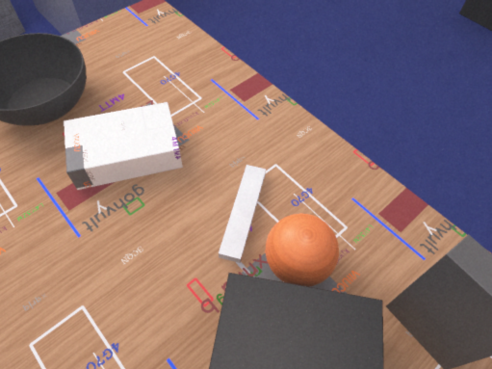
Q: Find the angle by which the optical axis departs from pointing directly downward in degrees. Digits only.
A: 33
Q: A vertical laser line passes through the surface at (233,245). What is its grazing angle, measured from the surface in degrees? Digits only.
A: 90
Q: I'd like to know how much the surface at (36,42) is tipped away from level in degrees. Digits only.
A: 81
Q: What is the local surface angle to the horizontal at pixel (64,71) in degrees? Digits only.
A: 47
